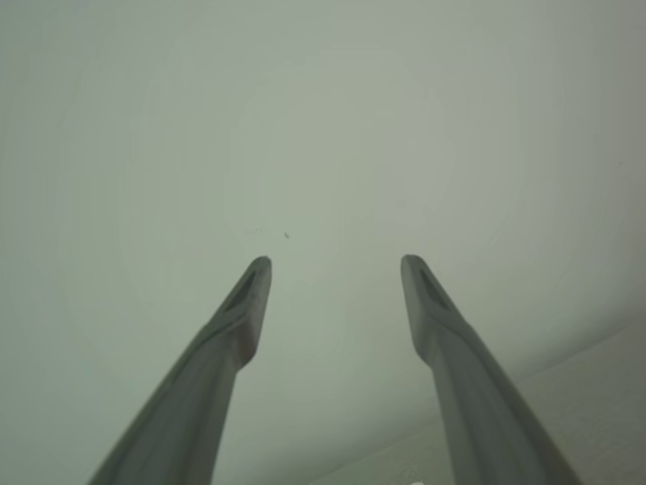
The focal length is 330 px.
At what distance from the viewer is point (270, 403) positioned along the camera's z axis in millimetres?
446

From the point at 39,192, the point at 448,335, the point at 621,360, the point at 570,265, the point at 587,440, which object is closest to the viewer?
the point at 448,335

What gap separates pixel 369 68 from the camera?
1.334 ft

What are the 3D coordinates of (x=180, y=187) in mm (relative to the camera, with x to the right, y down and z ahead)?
(-164, -63, 381)

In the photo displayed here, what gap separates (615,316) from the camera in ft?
1.909

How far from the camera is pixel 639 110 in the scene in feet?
1.696

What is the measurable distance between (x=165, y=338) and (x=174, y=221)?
146mm

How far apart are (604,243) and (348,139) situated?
1.636 feet

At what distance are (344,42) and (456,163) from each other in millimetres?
216

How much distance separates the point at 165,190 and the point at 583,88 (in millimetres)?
620

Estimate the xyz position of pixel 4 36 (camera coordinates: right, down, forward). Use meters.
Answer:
(-0.315, -0.204, 0.314)

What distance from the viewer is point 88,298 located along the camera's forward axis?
1.230ft

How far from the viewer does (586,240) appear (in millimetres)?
533

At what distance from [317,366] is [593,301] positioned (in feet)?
1.694

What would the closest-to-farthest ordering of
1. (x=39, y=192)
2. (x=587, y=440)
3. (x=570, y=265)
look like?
(x=587, y=440) < (x=39, y=192) < (x=570, y=265)

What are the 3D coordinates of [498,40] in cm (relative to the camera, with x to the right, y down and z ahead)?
(24.2, -27.7, 44.0)

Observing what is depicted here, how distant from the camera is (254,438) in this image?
1.473ft

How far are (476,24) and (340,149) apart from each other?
0.252m

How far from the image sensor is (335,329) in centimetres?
45.2

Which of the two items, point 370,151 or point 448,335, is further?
point 370,151

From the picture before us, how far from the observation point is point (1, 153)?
1.089 ft

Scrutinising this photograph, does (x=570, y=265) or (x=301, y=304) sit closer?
(x=301, y=304)

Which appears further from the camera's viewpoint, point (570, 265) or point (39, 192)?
point (570, 265)
